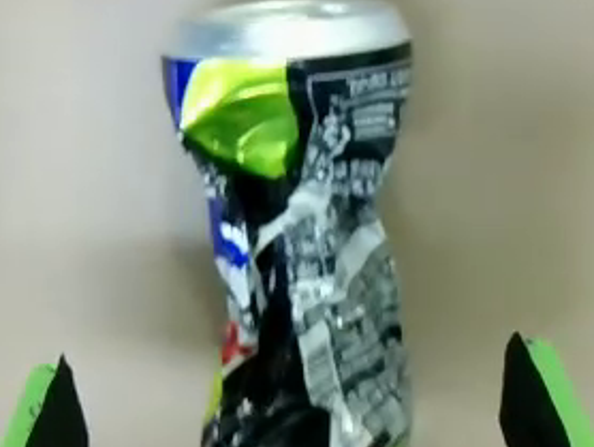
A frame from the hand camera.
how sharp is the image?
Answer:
it's fairly blurry, so the small print can't really be read.
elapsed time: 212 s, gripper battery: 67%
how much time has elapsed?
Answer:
212 seconds
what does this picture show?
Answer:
a crushed, mostly black drink can with a silver rim, on a plain pale surface between two green and black gripper tips.
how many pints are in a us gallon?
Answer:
there are 8 us pints in a us gallon.
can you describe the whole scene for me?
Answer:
a crumpled can with black, grey, lime green and blue patches is in the middle of the view, with its silver rim at the top. the background is a plain beige or greyish surface with soft shadows. green and black gripper tips poke in at the lower left and lower right.
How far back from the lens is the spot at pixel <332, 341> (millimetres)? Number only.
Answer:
155
